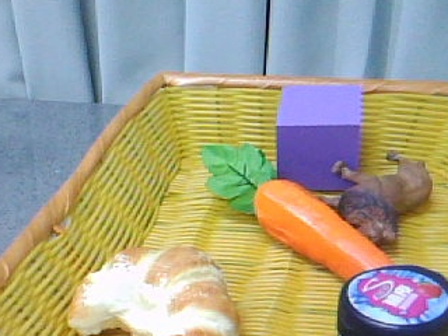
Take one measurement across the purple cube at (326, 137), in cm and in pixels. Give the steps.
Real size ≈ 5.8 cm
Edges: (277, 137), (360, 137)
Size in pixels = 360 - 277 = 83 px
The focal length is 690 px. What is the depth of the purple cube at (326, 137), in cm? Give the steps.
Depth = focal length * real size / size in pixels = 690 * 5.8 / 83 = 48.2 cm
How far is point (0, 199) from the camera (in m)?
0.595
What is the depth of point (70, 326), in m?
0.388
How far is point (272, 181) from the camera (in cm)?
48.5
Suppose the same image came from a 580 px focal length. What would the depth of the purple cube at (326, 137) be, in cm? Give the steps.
Depth = focal length * real size / size in pixels = 580 * 5.8 / 83 = 40.5 cm
